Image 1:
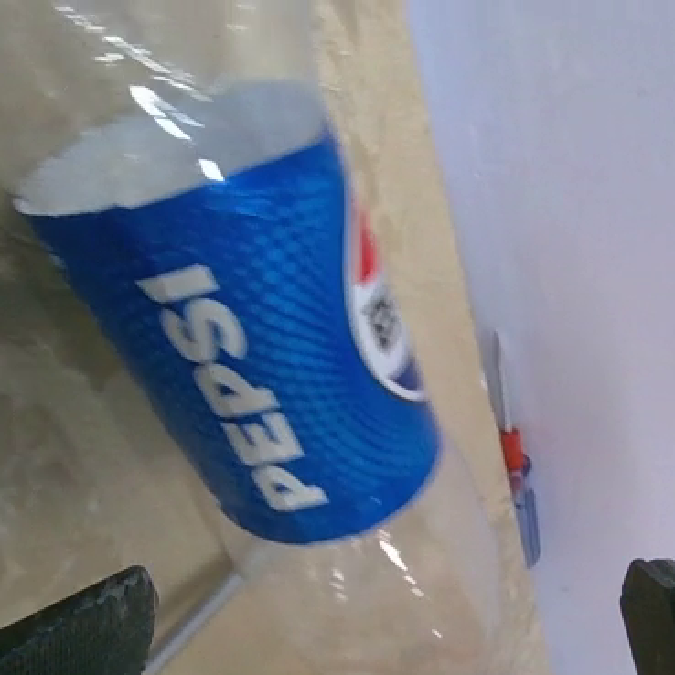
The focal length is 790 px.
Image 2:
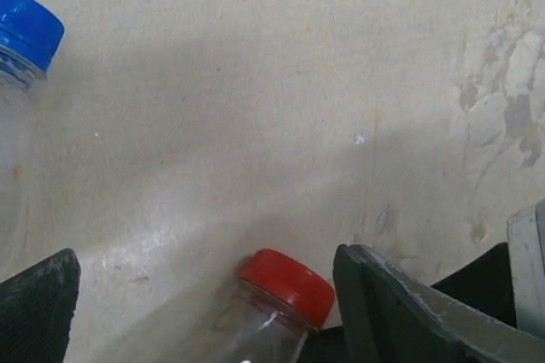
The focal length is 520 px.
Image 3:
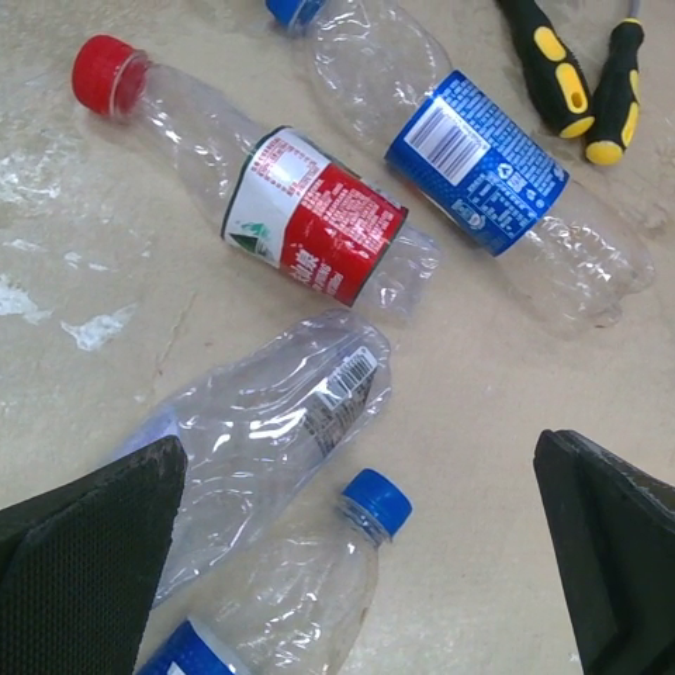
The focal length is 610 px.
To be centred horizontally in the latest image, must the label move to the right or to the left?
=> left
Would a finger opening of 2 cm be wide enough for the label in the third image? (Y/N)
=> N
